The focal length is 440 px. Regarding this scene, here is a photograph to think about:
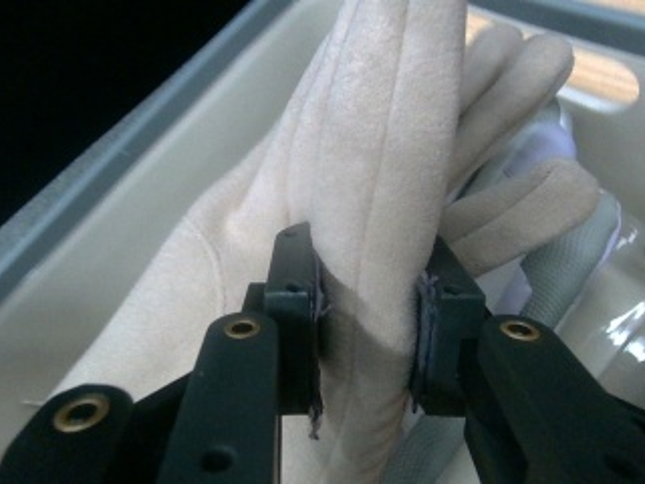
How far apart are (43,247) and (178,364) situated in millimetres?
102

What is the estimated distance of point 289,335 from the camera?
76 millimetres

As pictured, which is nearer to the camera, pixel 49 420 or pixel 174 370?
pixel 49 420

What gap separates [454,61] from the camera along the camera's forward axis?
0.07 metres

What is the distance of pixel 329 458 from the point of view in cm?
9.3

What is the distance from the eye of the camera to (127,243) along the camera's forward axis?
19.8 cm

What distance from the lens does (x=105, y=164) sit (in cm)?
17.7

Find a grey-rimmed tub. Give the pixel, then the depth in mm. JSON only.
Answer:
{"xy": [101, 176], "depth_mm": 178}

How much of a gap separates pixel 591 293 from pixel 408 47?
0.15m

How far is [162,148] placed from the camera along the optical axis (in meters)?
0.19

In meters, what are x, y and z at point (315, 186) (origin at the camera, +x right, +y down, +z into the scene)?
(-0.001, -0.011, 0.086)

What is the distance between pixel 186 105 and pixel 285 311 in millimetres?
142

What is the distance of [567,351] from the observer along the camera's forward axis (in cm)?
6.6

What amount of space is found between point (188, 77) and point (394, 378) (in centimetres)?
15.3

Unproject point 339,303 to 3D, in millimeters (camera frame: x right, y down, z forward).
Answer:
(3, 12, 86)

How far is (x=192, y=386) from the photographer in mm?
58

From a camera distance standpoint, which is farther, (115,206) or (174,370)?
(115,206)

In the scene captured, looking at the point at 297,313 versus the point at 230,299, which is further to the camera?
the point at 230,299
